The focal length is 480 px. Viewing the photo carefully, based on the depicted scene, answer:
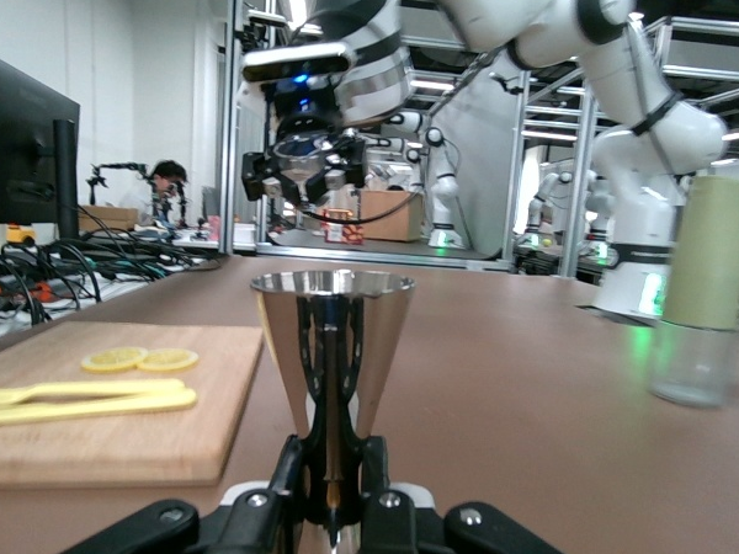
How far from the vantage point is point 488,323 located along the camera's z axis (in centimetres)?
83.7

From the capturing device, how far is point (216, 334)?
564mm

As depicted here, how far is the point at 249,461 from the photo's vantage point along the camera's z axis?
32.1 cm

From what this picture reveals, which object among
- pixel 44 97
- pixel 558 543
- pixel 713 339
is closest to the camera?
pixel 558 543

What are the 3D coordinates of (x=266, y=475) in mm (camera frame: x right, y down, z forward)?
(-66, 128, 304)

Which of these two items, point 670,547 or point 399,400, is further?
point 399,400

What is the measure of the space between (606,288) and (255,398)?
82.4 centimetres

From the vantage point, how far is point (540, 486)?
1.037 ft

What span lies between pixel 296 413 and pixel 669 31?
9.087ft

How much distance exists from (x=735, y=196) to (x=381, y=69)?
377 mm

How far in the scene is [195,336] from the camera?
0.545m

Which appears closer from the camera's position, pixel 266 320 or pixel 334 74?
pixel 266 320

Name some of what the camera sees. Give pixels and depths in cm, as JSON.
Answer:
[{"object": "jigger", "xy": [333, 353], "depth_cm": 12.5}]

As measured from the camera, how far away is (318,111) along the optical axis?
1.557ft

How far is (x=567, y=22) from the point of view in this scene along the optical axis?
1.947ft

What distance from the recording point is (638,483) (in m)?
0.331

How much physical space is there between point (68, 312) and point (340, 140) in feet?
1.668

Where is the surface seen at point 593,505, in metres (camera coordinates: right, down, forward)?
(0.141, 0.145, 0.299)
